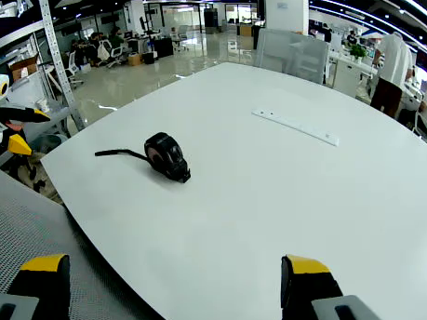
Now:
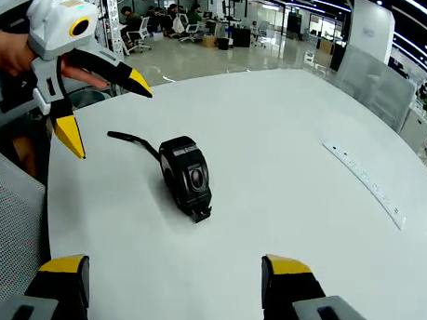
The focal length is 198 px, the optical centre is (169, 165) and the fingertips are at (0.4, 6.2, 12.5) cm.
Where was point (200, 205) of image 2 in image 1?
[182, 170]
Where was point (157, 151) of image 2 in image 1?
[141, 150]
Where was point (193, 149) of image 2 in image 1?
[167, 137]
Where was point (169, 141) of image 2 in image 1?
[151, 138]
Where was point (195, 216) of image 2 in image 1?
[181, 180]
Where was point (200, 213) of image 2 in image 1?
[184, 176]
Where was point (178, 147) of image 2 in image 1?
[157, 139]
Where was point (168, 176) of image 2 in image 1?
[157, 160]
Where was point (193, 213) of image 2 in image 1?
[179, 178]
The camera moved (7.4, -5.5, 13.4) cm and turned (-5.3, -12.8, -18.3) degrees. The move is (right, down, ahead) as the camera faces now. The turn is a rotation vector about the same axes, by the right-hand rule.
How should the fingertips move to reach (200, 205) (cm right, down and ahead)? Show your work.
Same point in image 1: (182, 170)
Lens distortion: small
Without the rotation = (182, 170) rotated by (5.3, 12.8, 18.3) degrees = (228, 163)
Shift in y = 163 - 205 = -42 px
Pixels from centre = 163 - 165 = -2 px
Depth = (focal length · move down - pixels from centre · move ahead) / shift = (198 · (-5.5) - (-2) · 13.4) / (-42) = (-1089 - (-26.8)) / (-42) = -1062.2 / (-42) = 25.3 cm
Right of the camera ≈ 4.1 cm
Down from the camera ≈ 5.1 cm
From the fingertips = (right, down, depth) - fingertips = (4.1, 5.1, 25.3) - (0.4, 6.2, 12.5) = (3.7, -1.1, 12.8) cm
Would the fingertips close on that exact spot? no
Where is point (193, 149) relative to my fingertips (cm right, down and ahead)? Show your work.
Same point in image 1: (167, 137)
Lens distortion: small
Without the rotation = (167, 137) rotated by (5.3, 12.8, 18.3) degrees = (224, 125)
Shift in x = 224 - 193 = 31 px
Pixels from centre = 224 - 169 = 55 px
Depth = (focal length · move right - pixels from centre · move ahead) / shift = (198 · 7.4 - 55 · 13.4) / 31 = (1465.2 - 737) / 31 = 728.2 / 31 = 23.5 cm
Right of the camera = (x - centre x) · depth / focal length = (193 - 169) · 23.5 / 198 = 2.8 cm
Down from the camera = (y - centre y) · depth / focal length = (149 - 165) · 23.5 / 198 = -1.9 cm
From the fingertips = (right, down, depth) - fingertips = (2.8, -1.9, 23.5) - (0.4, 6.2, 12.5) = (2.4, -8.1, 11.0) cm
Would the fingertips close on that exact spot? no
